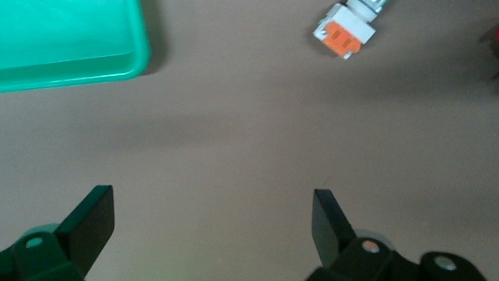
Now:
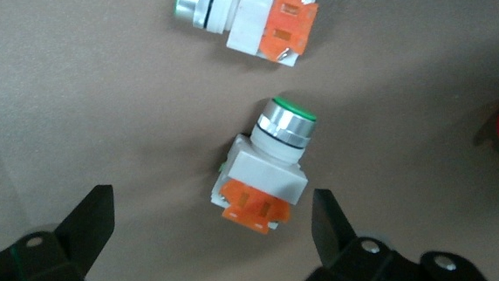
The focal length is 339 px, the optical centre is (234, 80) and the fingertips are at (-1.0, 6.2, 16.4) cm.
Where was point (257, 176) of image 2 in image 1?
[348, 22]
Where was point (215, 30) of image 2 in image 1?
out of view
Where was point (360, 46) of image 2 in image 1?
out of view
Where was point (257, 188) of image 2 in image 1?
[346, 30]
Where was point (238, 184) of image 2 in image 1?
[336, 25]
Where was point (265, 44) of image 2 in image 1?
out of view
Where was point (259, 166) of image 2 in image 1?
[350, 17]
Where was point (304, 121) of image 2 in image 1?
out of view
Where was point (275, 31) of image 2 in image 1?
out of view
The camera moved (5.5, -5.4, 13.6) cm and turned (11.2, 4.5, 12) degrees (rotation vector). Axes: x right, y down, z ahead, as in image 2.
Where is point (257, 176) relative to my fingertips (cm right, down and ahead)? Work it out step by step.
Match in image 1: (348, 22)
Lens distortion: small
Corrected for the turn = (348, 22) rotated by (-11.2, -4.5, -12) degrees = (310, 70)
Disparity in y = 70 - 176 = -106 px
Pixels from centre = 70 - 80 = -10 px
Depth = (focal length * move down - pixels from centre * move ahead) / disparity = (339 * (-5.4) - (-10) * 13.6) / (-106) = (-1830.6 - (-136)) / (-106) = -1694.6 / (-106) = 16.0 cm
Right of the camera = (x - centre x) * depth / focal length = (257 - 234) * 16.0 / 339 = 1.1 cm
Down from the camera = (y - centre y) * depth / focal length = (176 - 80) * 16.0 / 339 = 4.5 cm
From the fingertips = (right, down, depth) - fingertips = (1.1, 4.5, 16.0) - (-1.0, 6.2, 16.4) = (2.1, -1.7, -0.4) cm
If I closed now, would that point be between the fingertips? maybe
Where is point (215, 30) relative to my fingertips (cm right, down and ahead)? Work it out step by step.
Match in image 1: out of view, so can't triangulate
Depth by eye ≈ 15.9 cm
Right of the camera = (x - centre x) * depth / focal length = (215 - 234) * 15.9 / 339 = -0.9 cm
Down from the camera = (y - centre y) * depth / focal length = (30 - 80) * 15.9 / 339 = -2.3 cm
From the fingertips = (right, down, depth) - fingertips = (-0.9, -2.3, 15.9) - (-1.0, 6.2, 16.4) = (0.1, -8.5, -0.5) cm
If I closed now, would that point be between the fingertips? no
